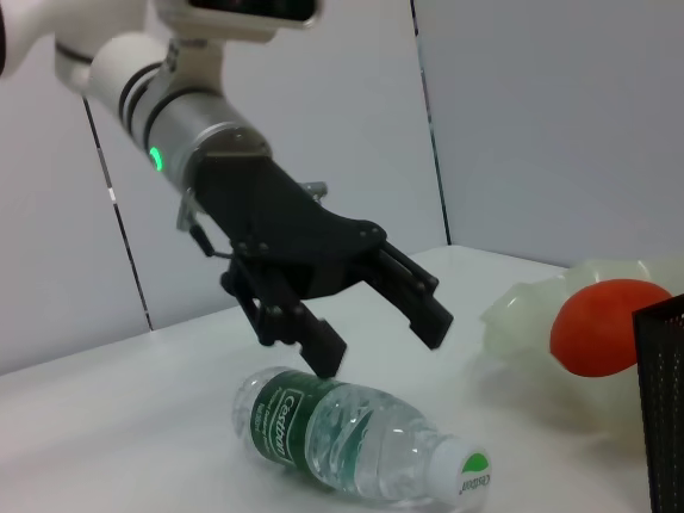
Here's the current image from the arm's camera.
How wide is the bottle @ (353, 434) from the gripper's point of view? Answer: It's about 2.4 inches across.
